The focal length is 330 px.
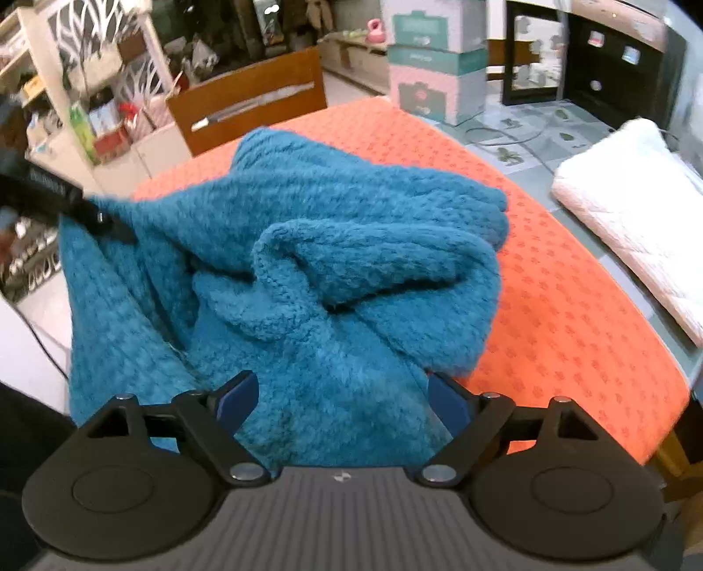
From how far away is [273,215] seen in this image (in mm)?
208

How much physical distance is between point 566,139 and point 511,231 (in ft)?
1.177

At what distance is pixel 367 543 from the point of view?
0.039 metres

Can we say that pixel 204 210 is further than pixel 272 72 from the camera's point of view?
No

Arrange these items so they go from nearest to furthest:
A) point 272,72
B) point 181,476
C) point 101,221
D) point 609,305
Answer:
point 181,476 → point 101,221 → point 609,305 → point 272,72

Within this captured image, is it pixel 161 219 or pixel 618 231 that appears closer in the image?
pixel 161 219

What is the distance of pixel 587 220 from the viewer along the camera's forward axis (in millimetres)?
332

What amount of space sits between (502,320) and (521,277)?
0.213 ft

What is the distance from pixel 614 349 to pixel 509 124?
1.608 ft

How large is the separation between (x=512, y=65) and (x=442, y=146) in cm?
33.5

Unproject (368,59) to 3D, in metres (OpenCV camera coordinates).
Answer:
(0.197, -2.318, 2.532)

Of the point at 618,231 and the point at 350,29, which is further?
the point at 350,29

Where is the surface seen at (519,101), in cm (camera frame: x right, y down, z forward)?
(40.4, -46.8, 59.0)

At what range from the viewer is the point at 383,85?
2.542 meters

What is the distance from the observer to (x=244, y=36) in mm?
3006

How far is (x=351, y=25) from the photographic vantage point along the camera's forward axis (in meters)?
2.897

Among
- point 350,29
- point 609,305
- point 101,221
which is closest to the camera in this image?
point 101,221

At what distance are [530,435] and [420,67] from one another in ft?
2.008

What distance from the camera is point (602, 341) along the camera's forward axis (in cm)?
26.7

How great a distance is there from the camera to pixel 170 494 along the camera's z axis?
0.044m

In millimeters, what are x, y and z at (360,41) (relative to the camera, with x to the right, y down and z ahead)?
(119, -2572, 2501)

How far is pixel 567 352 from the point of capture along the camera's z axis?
0.270 metres

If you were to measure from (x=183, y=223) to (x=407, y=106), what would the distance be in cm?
54.4
